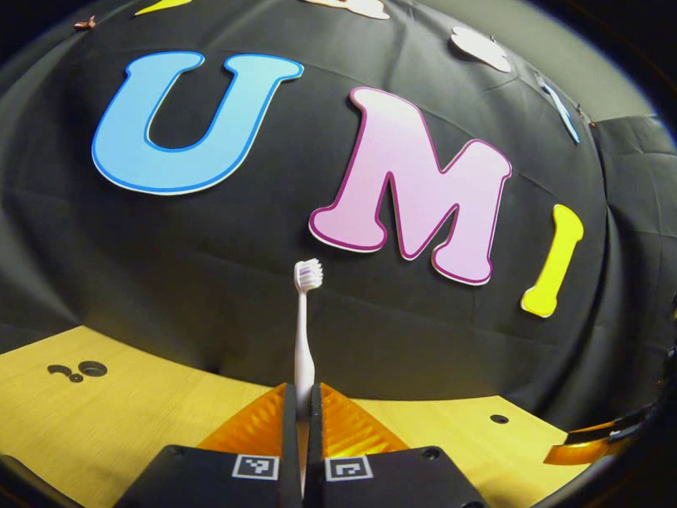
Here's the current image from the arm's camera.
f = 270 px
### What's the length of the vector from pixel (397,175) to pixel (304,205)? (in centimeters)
15.3

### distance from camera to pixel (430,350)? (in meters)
0.465

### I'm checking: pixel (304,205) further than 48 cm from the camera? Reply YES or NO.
NO

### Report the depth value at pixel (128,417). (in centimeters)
20.1

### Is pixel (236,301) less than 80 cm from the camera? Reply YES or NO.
YES

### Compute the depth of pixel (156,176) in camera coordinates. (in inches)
12.0

